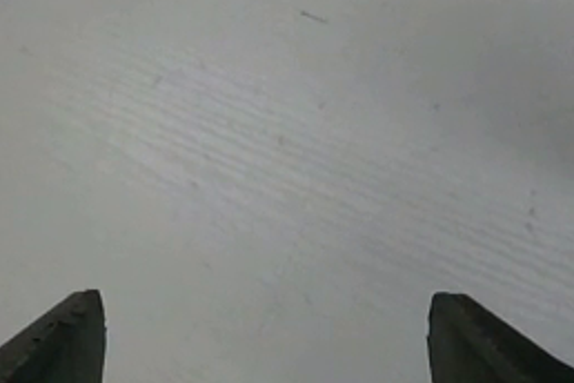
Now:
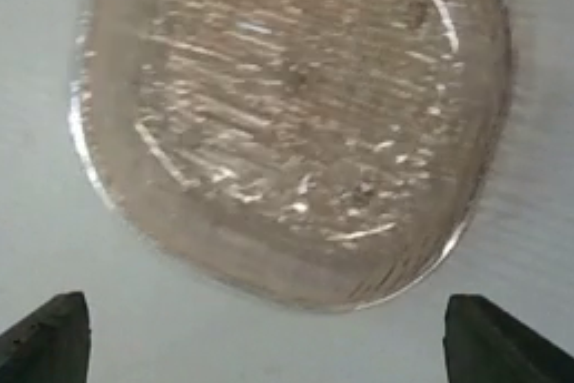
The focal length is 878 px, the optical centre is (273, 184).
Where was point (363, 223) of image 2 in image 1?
out of view
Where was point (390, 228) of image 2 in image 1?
out of view
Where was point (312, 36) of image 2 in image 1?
out of view
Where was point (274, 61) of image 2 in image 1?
out of view
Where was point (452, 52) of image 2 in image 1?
out of view
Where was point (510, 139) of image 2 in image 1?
out of view
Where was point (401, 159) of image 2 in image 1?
out of view
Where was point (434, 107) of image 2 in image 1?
out of view
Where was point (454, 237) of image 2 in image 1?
out of view
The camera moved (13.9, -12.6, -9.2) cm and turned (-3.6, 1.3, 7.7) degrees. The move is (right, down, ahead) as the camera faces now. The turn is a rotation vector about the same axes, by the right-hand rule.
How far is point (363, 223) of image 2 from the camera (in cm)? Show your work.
Same point in image 1: out of view, so can't triangulate
Depth: about 29.0 cm
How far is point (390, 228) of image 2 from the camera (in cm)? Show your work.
Same point in image 1: out of view, so can't triangulate
Depth: about 28.7 cm
